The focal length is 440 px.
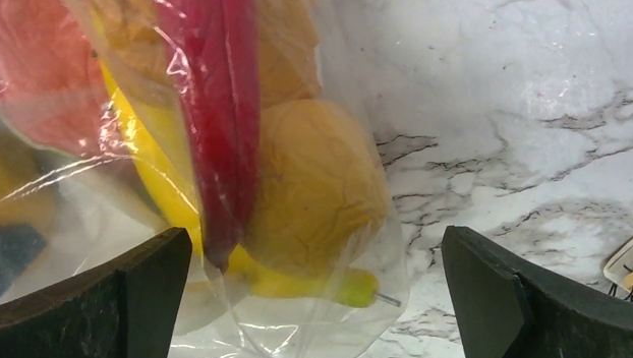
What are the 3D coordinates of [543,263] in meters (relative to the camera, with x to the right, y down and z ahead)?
(0.098, 0.037, 0.185)

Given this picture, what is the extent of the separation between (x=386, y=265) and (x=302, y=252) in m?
0.06

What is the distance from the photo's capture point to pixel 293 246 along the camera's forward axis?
0.15 meters

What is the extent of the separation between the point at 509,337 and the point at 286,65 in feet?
0.35

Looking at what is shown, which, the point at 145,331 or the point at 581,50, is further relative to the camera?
the point at 581,50

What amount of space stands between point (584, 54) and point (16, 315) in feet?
0.58

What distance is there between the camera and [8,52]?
0.16 metres

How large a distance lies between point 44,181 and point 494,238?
0.671 ft

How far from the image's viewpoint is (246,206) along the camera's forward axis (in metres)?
0.14

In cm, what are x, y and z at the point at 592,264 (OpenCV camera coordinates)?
(11.7, 3.6, 18.0)

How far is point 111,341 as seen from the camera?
0.317 ft

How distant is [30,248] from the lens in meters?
0.20

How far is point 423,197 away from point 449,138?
0.092 ft

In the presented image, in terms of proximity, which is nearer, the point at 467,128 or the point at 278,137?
the point at 278,137

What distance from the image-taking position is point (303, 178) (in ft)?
0.49

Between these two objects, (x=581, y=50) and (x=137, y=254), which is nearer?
(x=137, y=254)

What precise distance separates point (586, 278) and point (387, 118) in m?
0.11

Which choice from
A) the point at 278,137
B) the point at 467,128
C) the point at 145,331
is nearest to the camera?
the point at 145,331

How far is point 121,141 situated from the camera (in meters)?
0.16

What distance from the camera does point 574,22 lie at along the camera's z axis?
0.480 ft

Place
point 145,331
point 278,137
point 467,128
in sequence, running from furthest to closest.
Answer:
point 467,128
point 278,137
point 145,331

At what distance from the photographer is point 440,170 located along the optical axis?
0.18m

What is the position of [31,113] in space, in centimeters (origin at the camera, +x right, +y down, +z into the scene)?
(-10.7, -2.5, 16.9)
